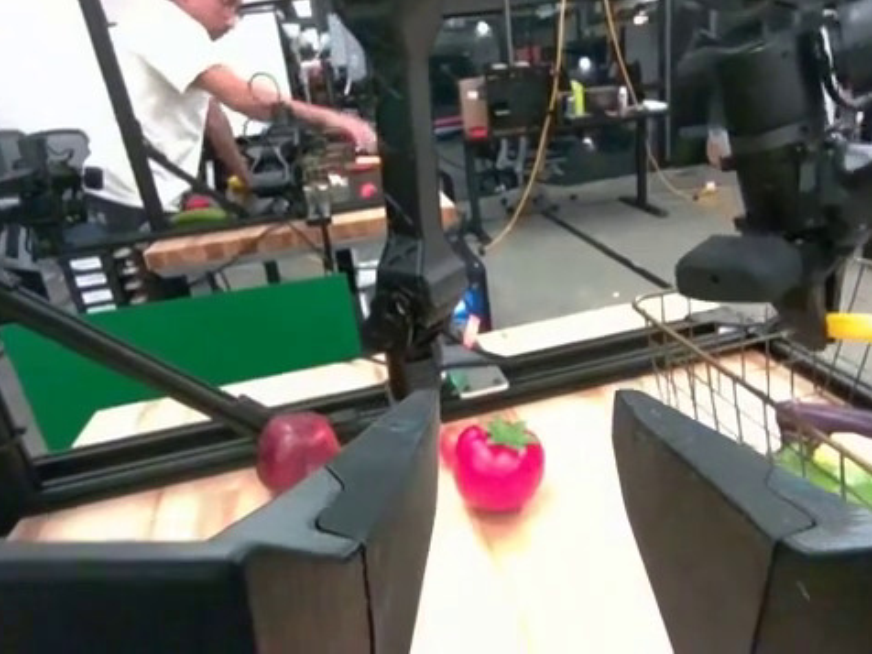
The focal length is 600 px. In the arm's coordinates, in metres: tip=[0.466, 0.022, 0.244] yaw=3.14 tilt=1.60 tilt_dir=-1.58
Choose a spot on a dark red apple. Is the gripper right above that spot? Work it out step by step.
Dark red apple: pixel (297, 440)
Spot straight below the gripper: below the image
Error right in the image ≈ -0.179 m
Error up in the image ≈ 0.323 m
Image right, in the arm's axes = (cos(yaw), sin(yaw)) = (cos(3.14), sin(3.14)) = (-1.000, 0.002)
Image up, in the arm's axes = (-sin(yaw), cos(yaw)) = (-0.002, -1.000)
Move = error right * image right + error up * image up = -0.179 * (-1.000, 0.002) + 0.323 * (-0.002, -1.000) = (0.178, -0.323) m
Target = tip + move = (0.466, 0.022) + (0.178, -0.323) = (0.644, -0.301) m
Length of the move = sqrt(0.178^2 + (-0.323)^2) = 0.369 m
Lined up (within 0.02 m)? 0.369 >= 0.02, so no
